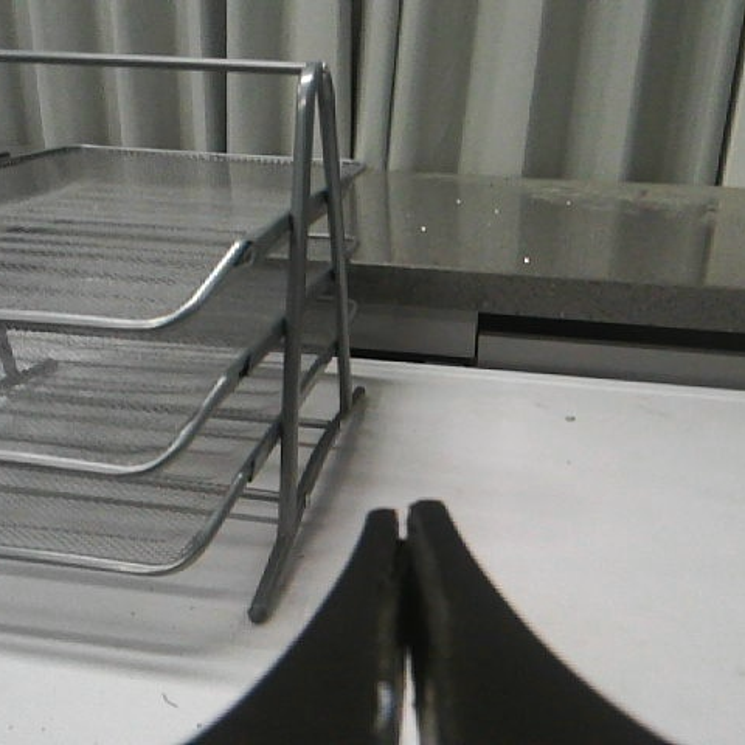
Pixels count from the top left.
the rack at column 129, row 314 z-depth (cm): 34
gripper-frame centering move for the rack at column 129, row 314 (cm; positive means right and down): [-12, 3]
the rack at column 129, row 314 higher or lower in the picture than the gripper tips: higher
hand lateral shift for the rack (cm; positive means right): -12
